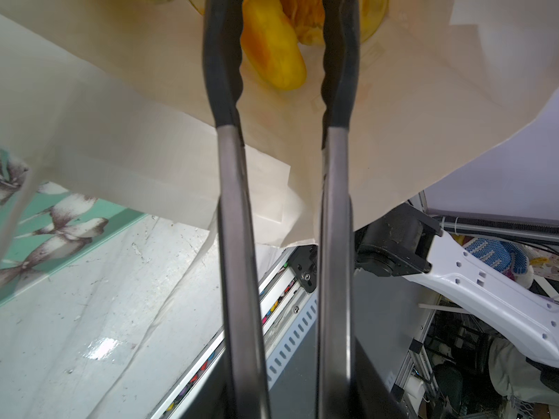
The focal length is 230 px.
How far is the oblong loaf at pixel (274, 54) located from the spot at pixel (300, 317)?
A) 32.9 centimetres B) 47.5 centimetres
A) 32.9 centimetres

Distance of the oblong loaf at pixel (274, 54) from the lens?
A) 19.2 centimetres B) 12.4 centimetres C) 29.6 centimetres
A) 19.2 centimetres

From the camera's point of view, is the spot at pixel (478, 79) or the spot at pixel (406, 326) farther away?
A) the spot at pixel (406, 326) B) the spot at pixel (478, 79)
A) the spot at pixel (406, 326)

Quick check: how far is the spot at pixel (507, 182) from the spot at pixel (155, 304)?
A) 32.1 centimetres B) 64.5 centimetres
B) 64.5 centimetres

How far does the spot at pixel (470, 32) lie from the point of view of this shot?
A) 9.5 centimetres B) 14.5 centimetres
A) 9.5 centimetres

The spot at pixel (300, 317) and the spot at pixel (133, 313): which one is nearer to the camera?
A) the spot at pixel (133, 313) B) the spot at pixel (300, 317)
A) the spot at pixel (133, 313)

